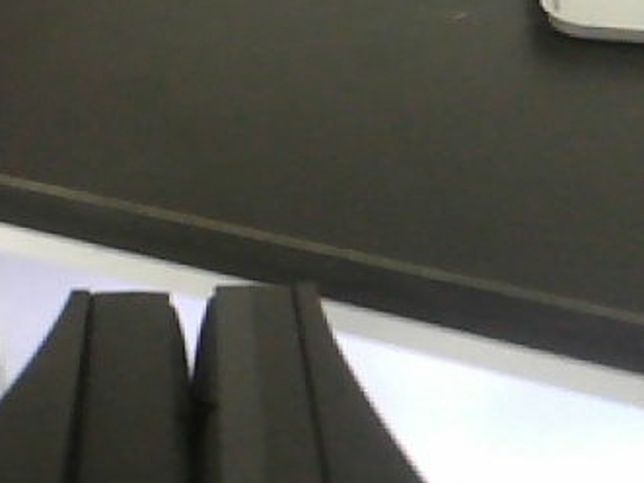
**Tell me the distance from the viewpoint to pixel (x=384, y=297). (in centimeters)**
about 33.6 centimetres

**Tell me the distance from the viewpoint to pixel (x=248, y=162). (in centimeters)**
about 36.2 centimetres

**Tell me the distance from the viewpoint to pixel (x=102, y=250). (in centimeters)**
about 36.2 centimetres

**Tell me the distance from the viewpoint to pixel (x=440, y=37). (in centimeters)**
about 42.8 centimetres

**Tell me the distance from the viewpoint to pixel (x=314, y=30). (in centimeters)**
about 42.8 centimetres

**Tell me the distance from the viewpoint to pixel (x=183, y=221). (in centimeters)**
about 34.0 centimetres

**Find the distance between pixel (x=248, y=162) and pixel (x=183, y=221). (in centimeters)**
about 3.8 centimetres

